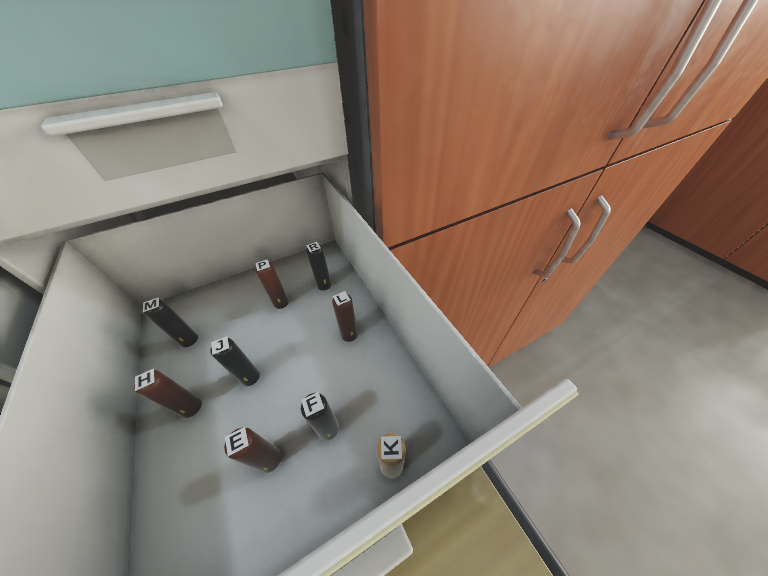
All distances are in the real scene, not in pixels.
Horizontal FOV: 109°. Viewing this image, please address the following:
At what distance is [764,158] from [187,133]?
1958mm

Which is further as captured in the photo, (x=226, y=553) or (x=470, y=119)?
(x=470, y=119)

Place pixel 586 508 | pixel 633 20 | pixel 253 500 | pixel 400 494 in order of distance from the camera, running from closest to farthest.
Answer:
pixel 400 494 → pixel 253 500 → pixel 633 20 → pixel 586 508

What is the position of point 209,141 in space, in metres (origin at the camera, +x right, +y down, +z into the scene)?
(-0.123, -0.103, 0.195)

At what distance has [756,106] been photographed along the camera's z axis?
108.9 cm

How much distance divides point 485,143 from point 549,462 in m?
0.97

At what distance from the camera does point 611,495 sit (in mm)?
793

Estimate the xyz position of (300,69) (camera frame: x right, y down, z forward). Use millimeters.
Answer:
(-58, -153, 193)

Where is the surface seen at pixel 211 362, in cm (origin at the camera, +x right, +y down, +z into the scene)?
(-16.9, 7.3, 27.1)

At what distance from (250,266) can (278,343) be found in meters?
0.12

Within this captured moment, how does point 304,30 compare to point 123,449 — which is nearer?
point 304,30

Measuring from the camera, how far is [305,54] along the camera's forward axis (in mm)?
188

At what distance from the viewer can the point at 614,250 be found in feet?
2.54

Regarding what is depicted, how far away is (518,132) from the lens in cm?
29.6

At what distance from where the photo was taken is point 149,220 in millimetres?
265

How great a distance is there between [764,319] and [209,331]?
199.1 cm

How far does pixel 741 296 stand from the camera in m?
1.25

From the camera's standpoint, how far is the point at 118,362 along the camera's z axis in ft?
0.81

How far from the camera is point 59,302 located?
0.21 m

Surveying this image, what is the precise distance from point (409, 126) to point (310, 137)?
0.08 meters

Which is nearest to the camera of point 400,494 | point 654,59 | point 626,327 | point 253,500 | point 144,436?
point 400,494

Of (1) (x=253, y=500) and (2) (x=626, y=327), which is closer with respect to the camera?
(1) (x=253, y=500)

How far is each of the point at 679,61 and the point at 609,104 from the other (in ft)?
0.21
